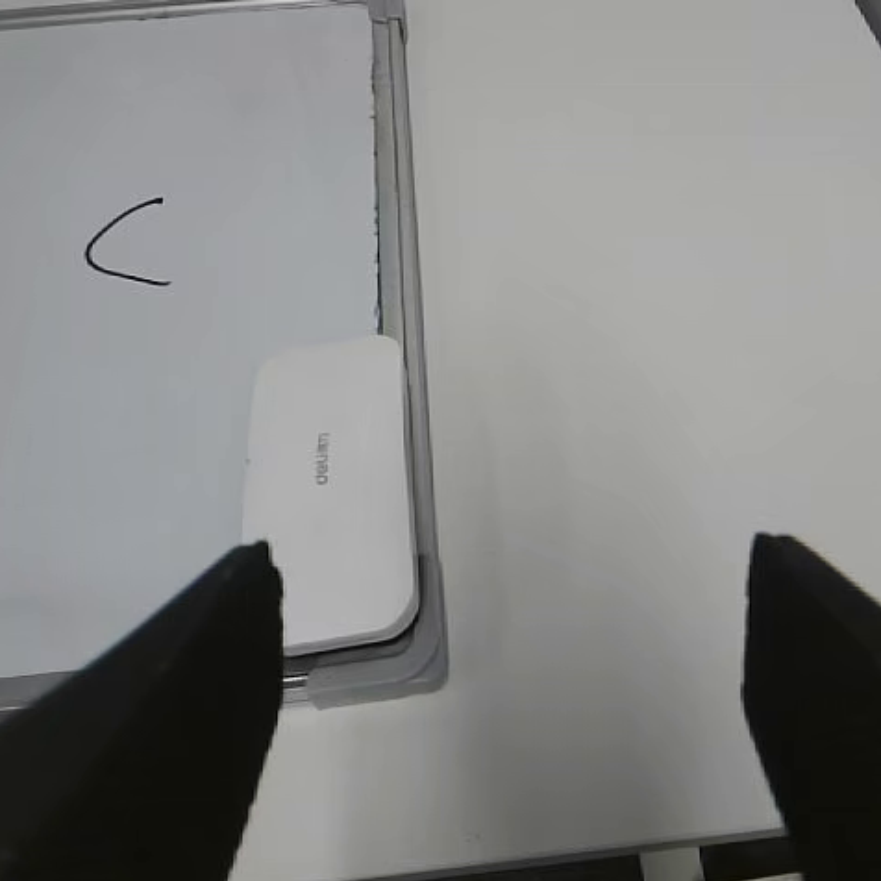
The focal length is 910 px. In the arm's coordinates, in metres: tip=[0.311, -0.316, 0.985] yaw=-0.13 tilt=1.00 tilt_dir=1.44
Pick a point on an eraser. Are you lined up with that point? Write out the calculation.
Eraser: at (332, 489)
Going straight down, the gripper lands at: (506, 837)
Offset right in the image ≈ -0.062 m
Offset up in the image ≈ 0.113 m
Image right, in the arm's axes = (cos(yaw), sin(yaw)) = (cos(-0.13), sin(-0.13)) = (0.992, -0.130)
Image up, in the arm's axes = (-sin(yaw), cos(yaw)) = (0.130, 0.992)
Move = offset right × image right + offset up × image up = -0.062 × (0.992, -0.130) + 0.113 × (0.130, 0.992) = (-0.047, 0.120) m
New position = tip + move = (0.311, -0.316) + (-0.047, 0.120) = (0.264, -0.196) m
Distance to move = √((-0.047)² + 0.120²) = 0.129 m
Lined up (within 0.02 m)? 0.129 ≥ 0.02, so no
